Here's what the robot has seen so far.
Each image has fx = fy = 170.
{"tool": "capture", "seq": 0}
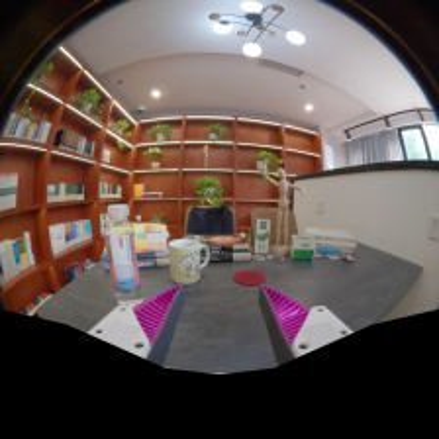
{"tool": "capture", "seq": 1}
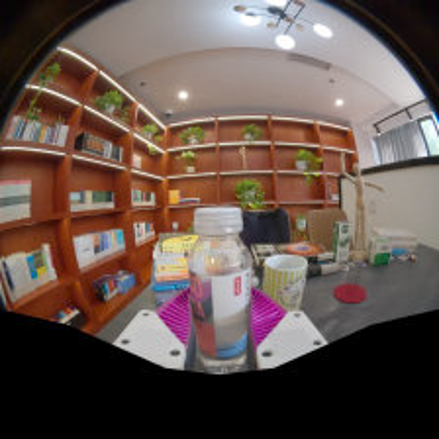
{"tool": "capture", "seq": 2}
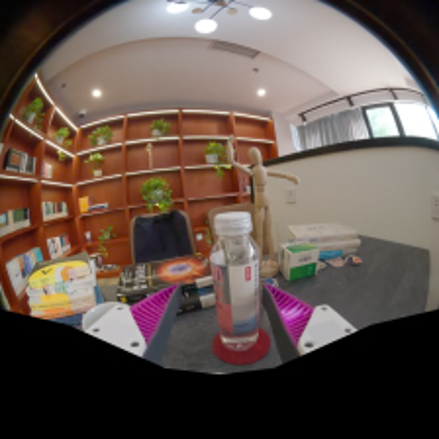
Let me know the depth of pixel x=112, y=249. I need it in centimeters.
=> About 204 cm.
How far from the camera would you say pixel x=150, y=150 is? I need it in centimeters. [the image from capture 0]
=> About 237 cm.
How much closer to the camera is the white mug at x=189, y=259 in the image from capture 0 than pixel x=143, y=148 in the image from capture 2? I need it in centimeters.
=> 173 cm.
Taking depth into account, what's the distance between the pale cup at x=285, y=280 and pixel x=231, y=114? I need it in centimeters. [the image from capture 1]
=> About 279 cm.
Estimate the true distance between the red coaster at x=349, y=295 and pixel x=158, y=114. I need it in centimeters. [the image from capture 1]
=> About 295 cm.
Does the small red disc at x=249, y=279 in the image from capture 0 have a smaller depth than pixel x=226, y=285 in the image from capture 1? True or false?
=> False.
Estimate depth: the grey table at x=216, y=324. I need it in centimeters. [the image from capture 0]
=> About 24 cm.
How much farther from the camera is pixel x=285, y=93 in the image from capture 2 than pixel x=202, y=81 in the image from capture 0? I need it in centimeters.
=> 28 cm.
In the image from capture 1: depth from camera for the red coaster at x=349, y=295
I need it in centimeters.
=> About 25 cm.
